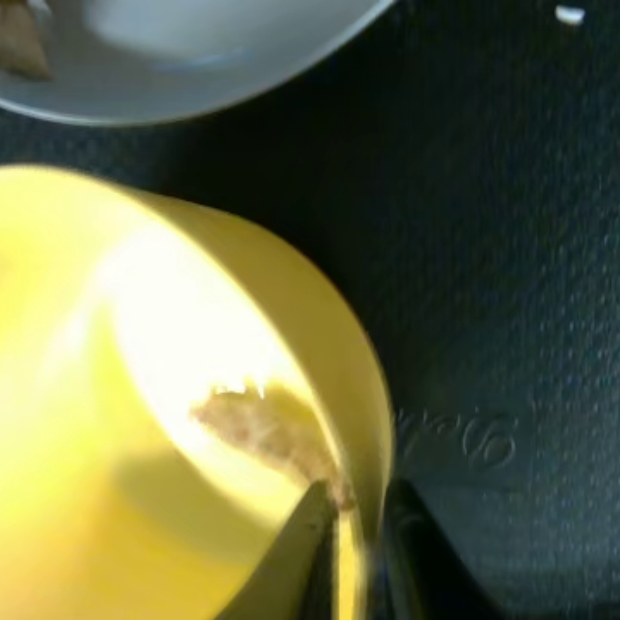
1. What is the lateral distance, with direction, from the gripper tips to the small yellow bowl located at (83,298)?
From here, 0.069 metres left.
2. How far forward along the approach axis does the small yellow bowl sit relative to the gripper's fingertips?
Close to 0.053 metres.
